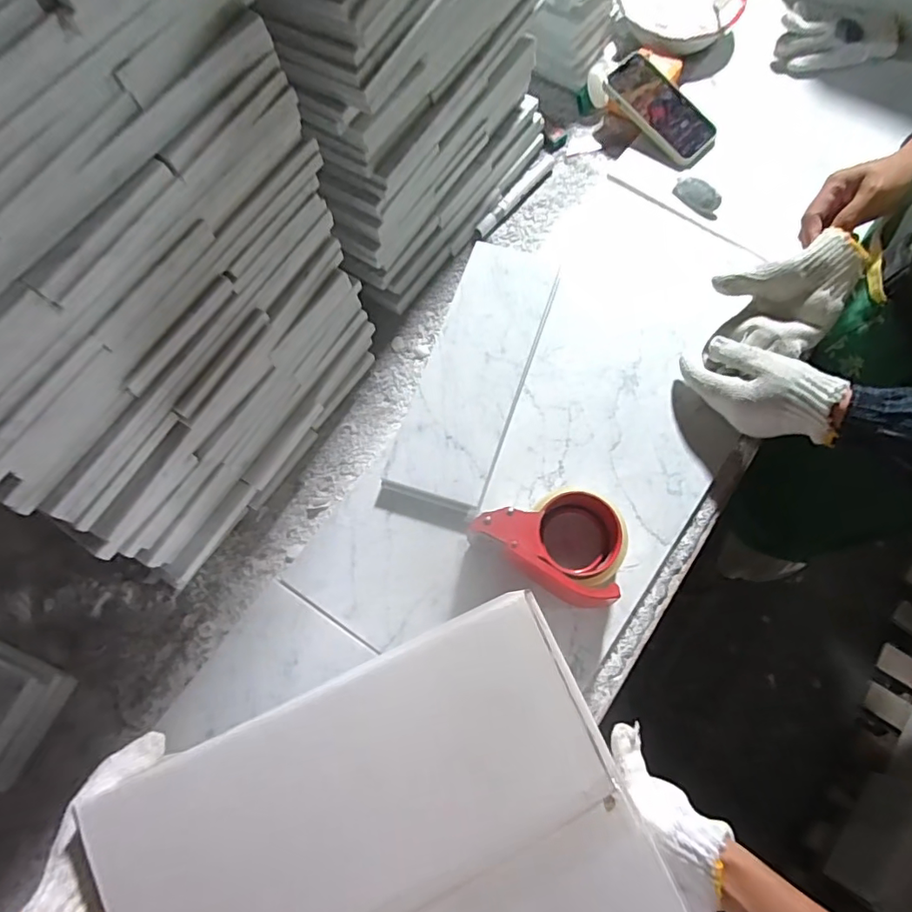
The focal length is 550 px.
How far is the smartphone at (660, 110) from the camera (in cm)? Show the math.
Opposite edges: (615, 67), (704, 156)
Actual size across the view ≈ 15.7 cm
Size in pixels = sqrt((704 - 615)^2 + (156 - 67)^2) = 126 px
Depth = focal length * actual size / size in pixels = 550 * 15.7 / 126 = 68.5 cm
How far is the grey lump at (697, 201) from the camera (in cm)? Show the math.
Opposite edges: (677, 181), (718, 208)
Actual size across the view ≈ 6.0 cm
Size in pixels = sqrt((718 - 677)^2 + (208 - 181)^2) = 49 px
Depth = focal length * actual size / size in pixels = 550 * 6.0 / 49 = 67.3 cm
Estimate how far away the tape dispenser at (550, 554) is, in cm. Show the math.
Opposite edges: (487, 510), (612, 604)
Actual size across the view ≈ 14.6 cm
Size in pixels = sqrt((612 - 487)^2 + (604 - 510)^2) = 156 px
Depth = focal length * actual size / size in pixels = 550 * 14.6 / 156 = 51.5 cm
